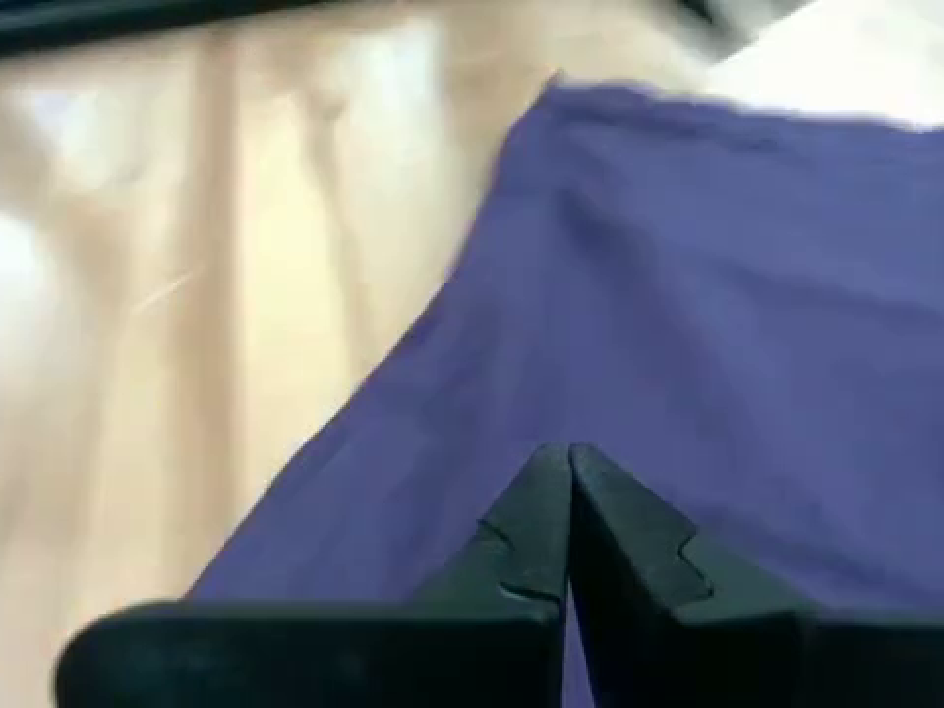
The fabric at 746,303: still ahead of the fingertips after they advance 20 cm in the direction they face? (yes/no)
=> no
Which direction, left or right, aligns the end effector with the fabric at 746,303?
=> right
